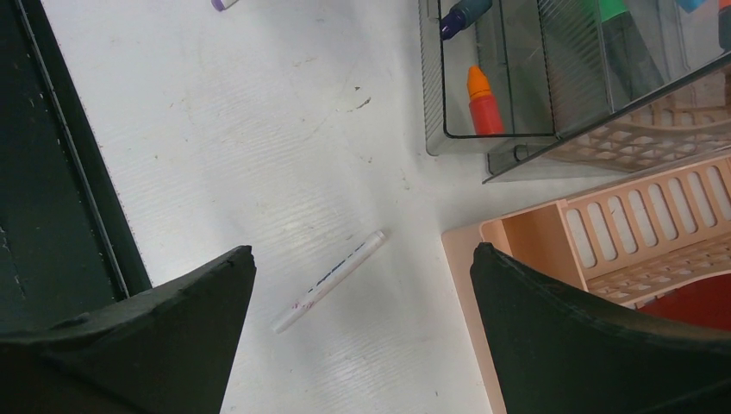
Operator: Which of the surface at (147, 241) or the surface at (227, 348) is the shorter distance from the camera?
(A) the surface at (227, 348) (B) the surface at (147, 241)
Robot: (A) the surface at (227, 348)
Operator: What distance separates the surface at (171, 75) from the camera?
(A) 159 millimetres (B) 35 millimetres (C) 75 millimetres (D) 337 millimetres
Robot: (D) 337 millimetres
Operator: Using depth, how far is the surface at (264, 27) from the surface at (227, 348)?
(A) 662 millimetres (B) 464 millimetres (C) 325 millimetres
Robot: (C) 325 millimetres
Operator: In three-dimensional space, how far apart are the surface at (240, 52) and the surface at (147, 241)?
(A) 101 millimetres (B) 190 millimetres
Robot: (B) 190 millimetres
